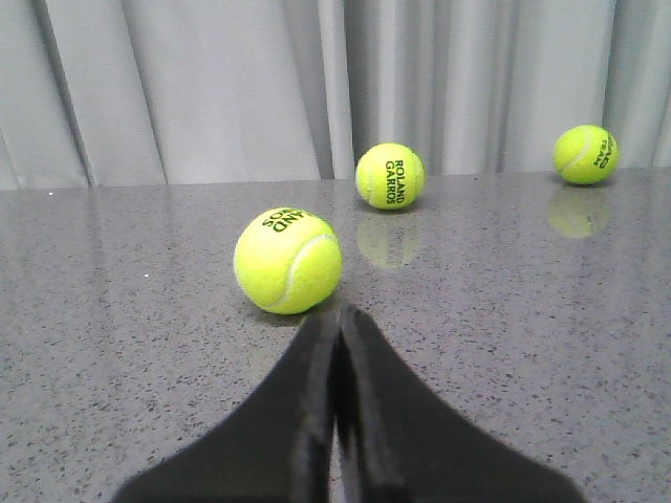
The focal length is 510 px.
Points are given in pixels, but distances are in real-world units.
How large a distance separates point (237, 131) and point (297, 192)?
4.43 inches

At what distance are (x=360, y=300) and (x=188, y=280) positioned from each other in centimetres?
13.8

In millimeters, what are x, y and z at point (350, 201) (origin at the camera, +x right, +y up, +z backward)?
(16, 29, -569)

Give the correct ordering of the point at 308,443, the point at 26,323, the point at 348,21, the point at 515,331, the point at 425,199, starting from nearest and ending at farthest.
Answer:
the point at 308,443 < the point at 515,331 < the point at 26,323 < the point at 425,199 < the point at 348,21

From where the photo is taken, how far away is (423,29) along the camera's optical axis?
61.3 cm

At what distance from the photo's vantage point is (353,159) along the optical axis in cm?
66.0

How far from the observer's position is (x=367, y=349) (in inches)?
3.87

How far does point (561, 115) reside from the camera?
62.9cm

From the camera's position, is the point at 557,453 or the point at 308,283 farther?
the point at 308,283

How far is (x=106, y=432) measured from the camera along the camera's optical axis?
24.3 cm

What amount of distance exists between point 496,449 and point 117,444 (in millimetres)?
219

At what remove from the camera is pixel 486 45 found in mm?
602

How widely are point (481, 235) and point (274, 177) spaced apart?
30.4cm

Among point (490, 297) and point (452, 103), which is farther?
point (452, 103)

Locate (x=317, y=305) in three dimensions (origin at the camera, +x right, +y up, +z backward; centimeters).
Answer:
(-1.3, -5.2, -34.6)

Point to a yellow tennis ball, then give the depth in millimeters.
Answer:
(287, 260), 301 millimeters

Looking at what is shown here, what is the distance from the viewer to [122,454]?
229mm

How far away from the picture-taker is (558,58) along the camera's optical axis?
0.610m
